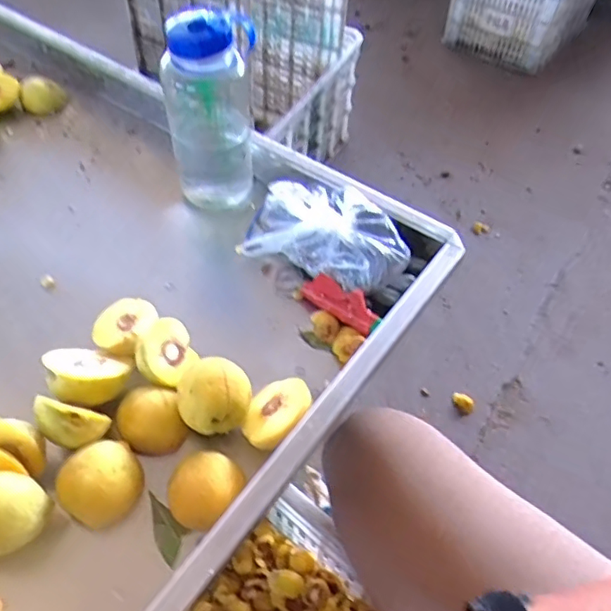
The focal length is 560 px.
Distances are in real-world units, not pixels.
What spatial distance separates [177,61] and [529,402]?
82.5 cm

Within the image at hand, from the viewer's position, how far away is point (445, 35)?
162.6 cm

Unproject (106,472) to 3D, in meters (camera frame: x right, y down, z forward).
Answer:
(-0.156, 0.131, 0.438)

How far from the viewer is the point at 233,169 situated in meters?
0.67

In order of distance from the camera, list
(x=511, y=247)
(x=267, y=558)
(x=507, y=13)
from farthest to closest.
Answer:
1. (x=507, y=13)
2. (x=511, y=247)
3. (x=267, y=558)

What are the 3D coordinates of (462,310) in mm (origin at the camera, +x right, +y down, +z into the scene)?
(324, 11, 1145)

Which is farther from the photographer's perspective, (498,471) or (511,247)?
(511,247)

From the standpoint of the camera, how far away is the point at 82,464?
0.44m

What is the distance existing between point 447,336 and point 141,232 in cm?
66.8

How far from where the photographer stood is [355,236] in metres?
0.58

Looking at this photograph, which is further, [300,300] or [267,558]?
[267,558]

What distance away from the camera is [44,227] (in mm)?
662

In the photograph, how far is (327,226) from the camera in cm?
58.8

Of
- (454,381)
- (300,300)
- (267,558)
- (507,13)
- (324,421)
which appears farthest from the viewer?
(507,13)

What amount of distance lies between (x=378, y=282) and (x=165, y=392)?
246 mm

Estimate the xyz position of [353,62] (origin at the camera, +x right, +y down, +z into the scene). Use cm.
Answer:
(10.8, -54.6, 125.0)

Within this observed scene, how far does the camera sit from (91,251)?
64.4 centimetres

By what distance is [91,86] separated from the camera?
31.89 inches

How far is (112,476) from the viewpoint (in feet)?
1.44

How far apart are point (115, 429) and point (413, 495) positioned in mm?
266

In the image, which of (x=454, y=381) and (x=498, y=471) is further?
(x=454, y=381)

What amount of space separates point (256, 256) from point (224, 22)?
239 millimetres

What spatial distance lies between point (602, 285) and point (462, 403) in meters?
0.50
